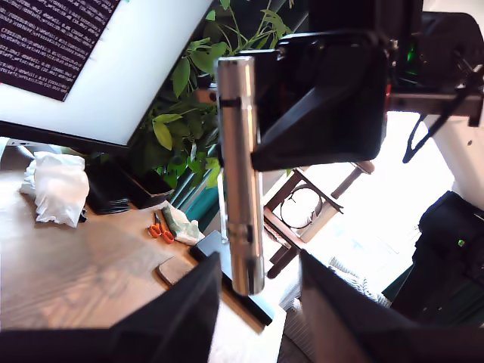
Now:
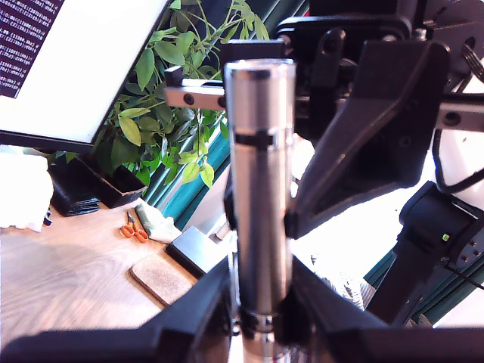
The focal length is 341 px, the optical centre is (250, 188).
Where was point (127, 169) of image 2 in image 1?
[156, 172]
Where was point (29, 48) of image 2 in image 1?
[79, 55]
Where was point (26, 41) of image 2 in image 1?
[76, 48]
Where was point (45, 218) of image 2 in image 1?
[81, 215]
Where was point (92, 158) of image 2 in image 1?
[126, 160]
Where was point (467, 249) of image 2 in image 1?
moved
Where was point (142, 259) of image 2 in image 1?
[168, 259]
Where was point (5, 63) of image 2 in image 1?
[57, 68]
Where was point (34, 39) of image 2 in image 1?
[84, 47]
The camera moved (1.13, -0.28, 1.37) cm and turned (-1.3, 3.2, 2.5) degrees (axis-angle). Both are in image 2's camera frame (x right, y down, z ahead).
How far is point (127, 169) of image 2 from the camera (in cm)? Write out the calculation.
Match in image 1: (156, 172)
Lens distortion: small
Corrected for the turn = (156, 172) rotated by (1.3, -3.2, -2.5) degrees = (134, 169)
Parallax in x = 134 - 127 = 7 px, too small to triangulate
Estimated depth ~ 79.6 cm
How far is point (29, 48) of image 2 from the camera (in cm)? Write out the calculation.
Match in image 1: (79, 55)
Lens distortion: small
Corrected for the turn = (79, 55) rotated by (1.3, -3.2, -2.5) degrees = (47, 50)
Parallax in x = 47 - 29 = 18 px
Pixels from centre = 47 - 250 = -203 px
Depth = (focal length * move right - pixels from centre * move ahead) / parallax = (341 * 1.13 - (-203) * 1.37) / 18 = (385.33 - (-278.11)) / 18 = 663.44 / 18 = 36.9 cm
